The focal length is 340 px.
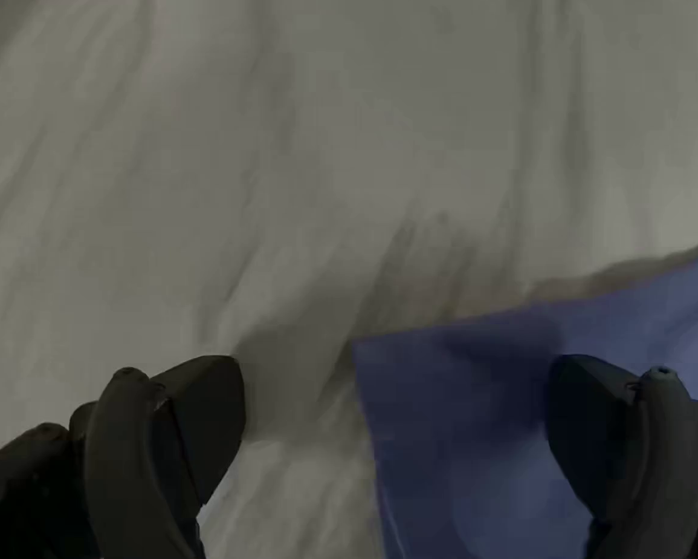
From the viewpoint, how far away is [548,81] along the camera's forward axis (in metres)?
0.099

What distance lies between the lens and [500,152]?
96mm

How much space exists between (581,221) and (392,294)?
0.067m

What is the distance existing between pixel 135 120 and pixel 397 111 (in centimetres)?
9.3

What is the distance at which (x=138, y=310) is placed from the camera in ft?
0.303

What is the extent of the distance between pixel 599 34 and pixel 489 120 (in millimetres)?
94

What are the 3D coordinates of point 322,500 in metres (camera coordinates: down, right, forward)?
(0.063, -0.009, 0.086)

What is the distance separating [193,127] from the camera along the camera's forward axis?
98 mm

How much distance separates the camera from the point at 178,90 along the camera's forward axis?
0.329 feet

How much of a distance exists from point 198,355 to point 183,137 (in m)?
0.067

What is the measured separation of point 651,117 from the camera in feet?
0.320

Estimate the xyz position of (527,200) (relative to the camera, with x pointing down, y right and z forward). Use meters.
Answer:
(-0.023, 0.055, 0.094)

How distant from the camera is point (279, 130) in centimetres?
9.8

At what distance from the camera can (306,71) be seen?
10.0 cm

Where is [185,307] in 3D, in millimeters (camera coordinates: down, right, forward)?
(9, -46, 92)

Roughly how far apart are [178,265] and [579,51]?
0.175 m

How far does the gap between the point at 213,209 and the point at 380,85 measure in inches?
2.60

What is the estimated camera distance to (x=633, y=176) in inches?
3.72
